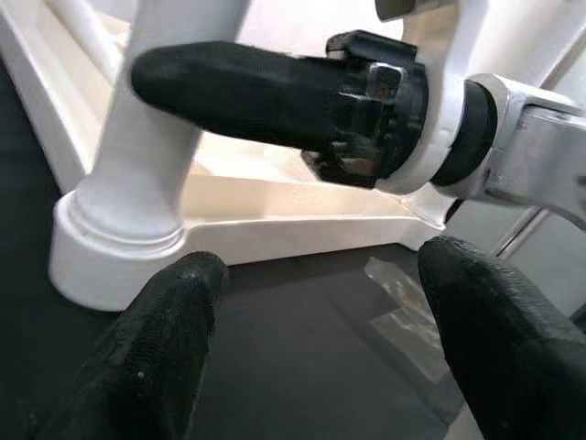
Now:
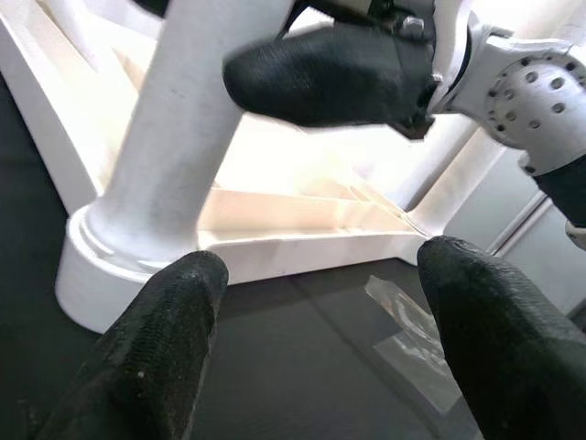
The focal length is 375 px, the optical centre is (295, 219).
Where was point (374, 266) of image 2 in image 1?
[374, 249]
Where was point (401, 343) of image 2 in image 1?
[397, 319]
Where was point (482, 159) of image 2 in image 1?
hidden
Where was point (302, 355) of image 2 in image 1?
[298, 328]
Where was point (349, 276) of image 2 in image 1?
[349, 258]
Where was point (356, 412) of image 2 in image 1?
[349, 379]
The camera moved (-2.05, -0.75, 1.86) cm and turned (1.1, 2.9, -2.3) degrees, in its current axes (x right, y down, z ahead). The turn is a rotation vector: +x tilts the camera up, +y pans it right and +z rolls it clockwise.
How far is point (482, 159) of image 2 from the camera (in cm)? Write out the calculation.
Same point in image 1: hidden, so can't triangulate
Depth ≈ 49.0 cm
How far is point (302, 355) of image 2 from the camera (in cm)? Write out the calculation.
Same point in image 1: (298, 328)
Lens distortion: small
With the camera's turn undone = (298, 328) rotated by (-1.1, -2.9, 2.3) degrees = (274, 336)
Disparity in x = 274 − 302 = -28 px
Pixels from centre = 274 − 295 = -21 px
Depth = (focal length × move right − pixels from centre × move ahead) ÷ disparity = (375 × (-2.05) − (-21) × 1.86) ÷ (-28) = (-768.75 − (-39.06)) ÷ (-28) = -729.69 ÷ (-28) = 26.1 cm
